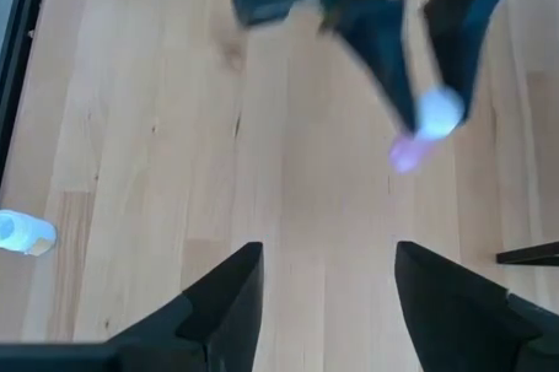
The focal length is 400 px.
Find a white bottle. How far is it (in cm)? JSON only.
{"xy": [20, 232], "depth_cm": 33.7}
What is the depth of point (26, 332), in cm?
36.9
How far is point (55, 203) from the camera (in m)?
0.398
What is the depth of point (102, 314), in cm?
37.7
